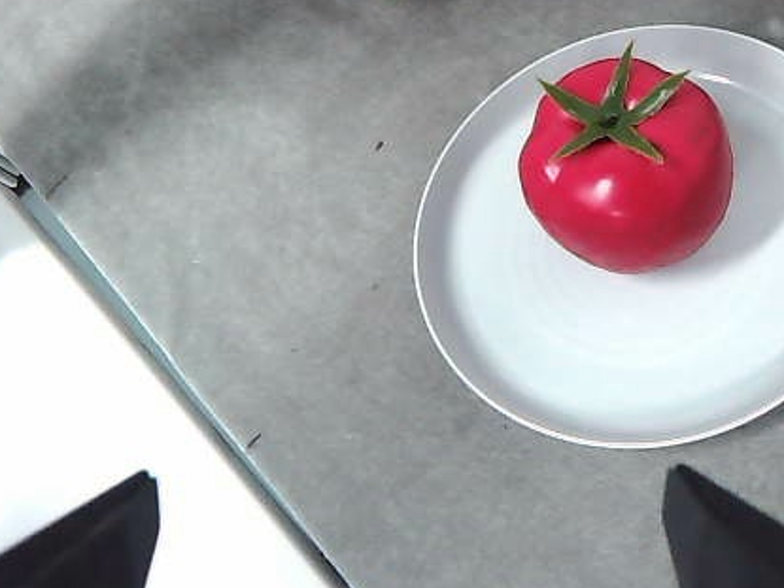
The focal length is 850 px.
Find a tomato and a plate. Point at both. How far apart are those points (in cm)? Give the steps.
Tomato: at (626, 161), depth ≈ 30.1 cm
Plate: at (664, 358), depth ≈ 33.6 cm
Gap across the image ≈ 7.6 cm
Depth gap = 33.6 − 30.1 = 3.5 cm
Total distance = √(gap across the image² + depth gap²) = √(7.6² + 3.5²) = 8.4 cm
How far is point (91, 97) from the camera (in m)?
0.53
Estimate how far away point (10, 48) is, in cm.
57.9
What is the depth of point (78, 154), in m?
0.51
